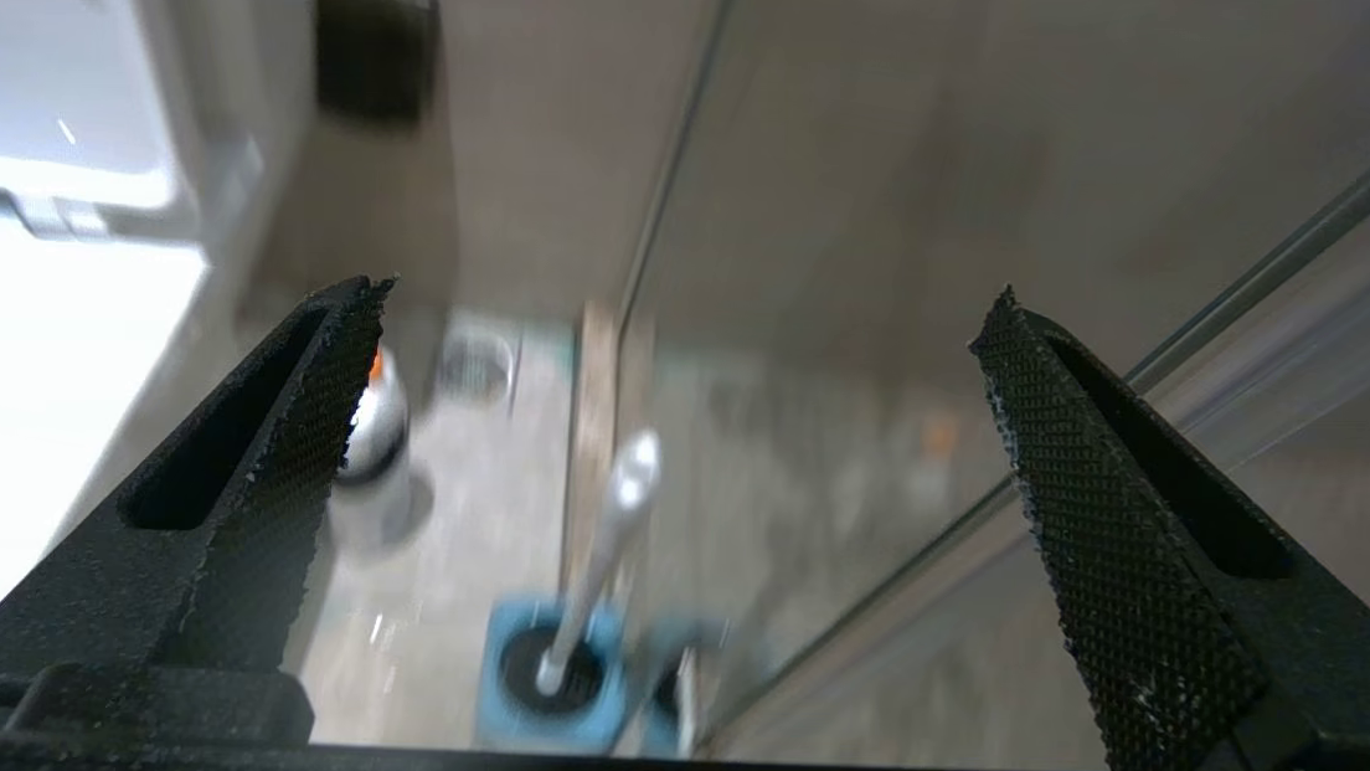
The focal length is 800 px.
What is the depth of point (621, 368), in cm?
93.4
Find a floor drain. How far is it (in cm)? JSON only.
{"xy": [478, 358], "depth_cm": 94.8}
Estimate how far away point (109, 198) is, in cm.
40.8
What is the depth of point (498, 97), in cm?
72.6
